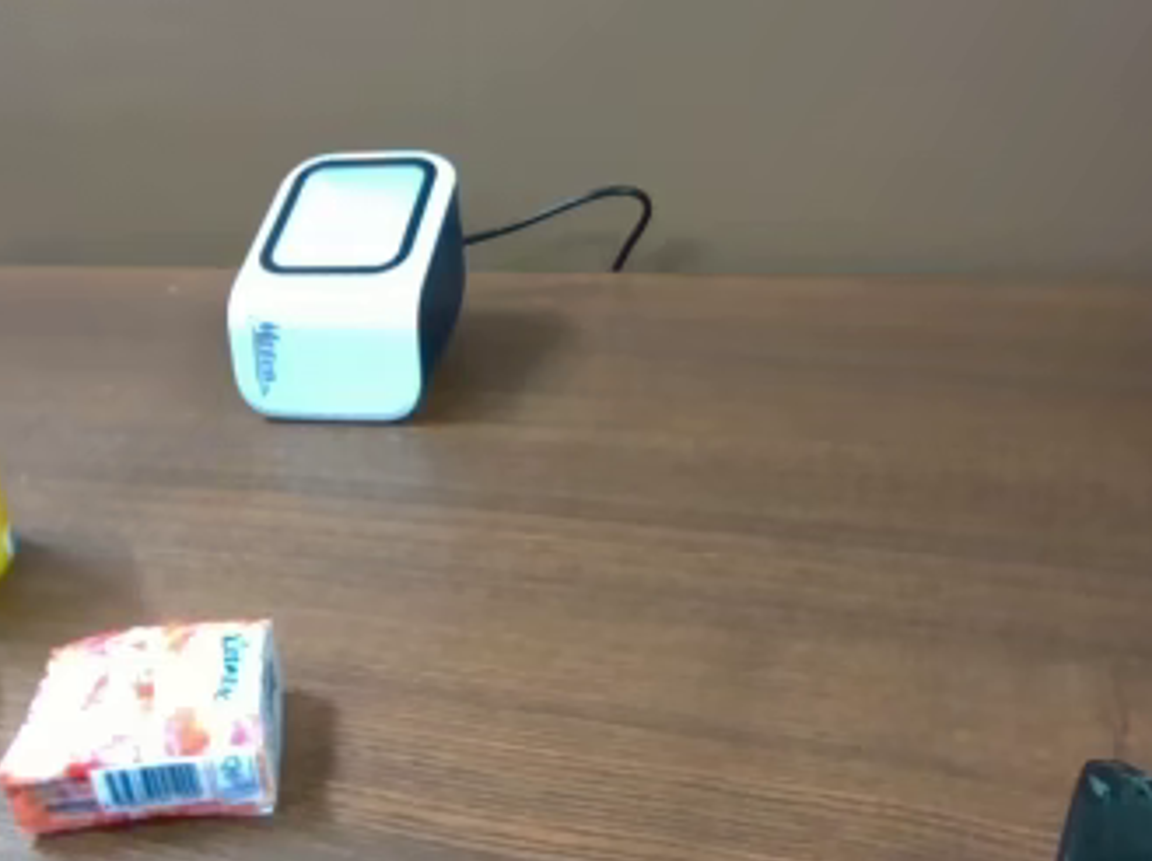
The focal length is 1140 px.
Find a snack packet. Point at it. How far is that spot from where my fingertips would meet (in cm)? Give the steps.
Where the fingertips would meet: pixel (512, 812), depth ≈ 9.5 cm
Snack packet: pixel (148, 743), depth ≈ 30.9 cm
Ahead = object depth - fingertip depth = 30.9 - 9.5 = 21.4 cm
Right of the fingertips ≈ -10.0 cm
Down from the fingertips ≈ 6.0 cm
Distance = √(ahead² + right² + down²) = √(21.4² + (-10.0)² + 6.0²) = 24.4 cm
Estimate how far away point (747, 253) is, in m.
0.628
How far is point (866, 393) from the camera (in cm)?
49.6
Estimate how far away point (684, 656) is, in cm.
36.2
